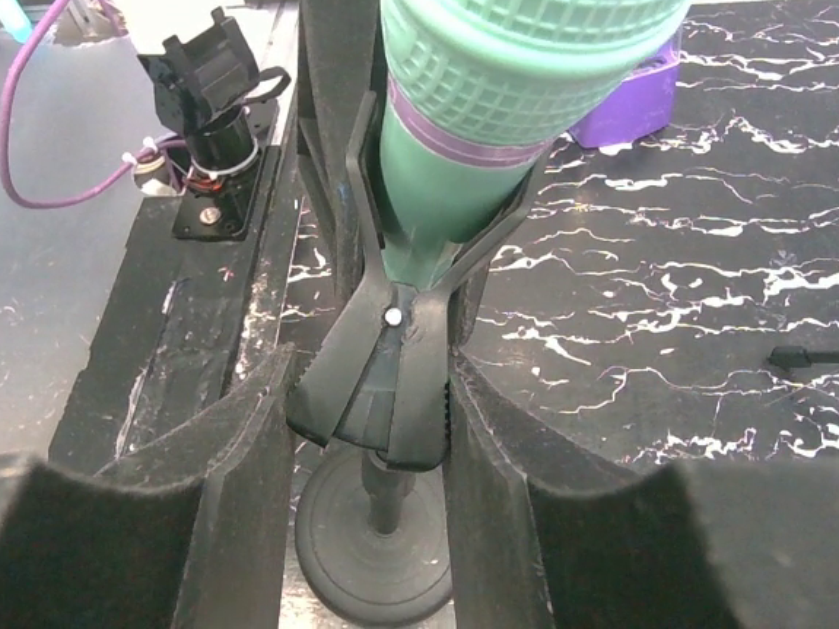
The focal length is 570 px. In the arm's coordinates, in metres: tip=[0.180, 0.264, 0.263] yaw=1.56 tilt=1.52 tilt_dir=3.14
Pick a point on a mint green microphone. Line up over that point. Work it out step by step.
Mint green microphone: pixel (514, 26)
Spot straight below the gripper: (371, 360)
Offset right in the picture ≈ 0.026 m
Offset up in the picture ≈ -0.008 m, after correcting for the viewing angle (in raw pixels, the point is above the landing spot)
Picture right, in the arm's axes = (cos(yaw), sin(yaw)) = (cos(1.56), sin(1.56)) = (0.011, 1.000)
Picture up, in the arm's axes = (-sin(yaw), cos(yaw)) = (-1.000, 0.011)
Move = offset right × picture right + offset up × picture up = 0.026 × (0.011, 1.000) + (-0.008) × (-1.000, 0.011) = (0.008, 0.026) m
Goal = tip + move = (0.180, 0.264) + (0.008, 0.026) = (0.188, 0.290) m
Distance to move = √(0.008² + 0.026²) = 0.027 m
Lined up before the move (within 0.02 m)? 0.027 ≥ 0.02, so no
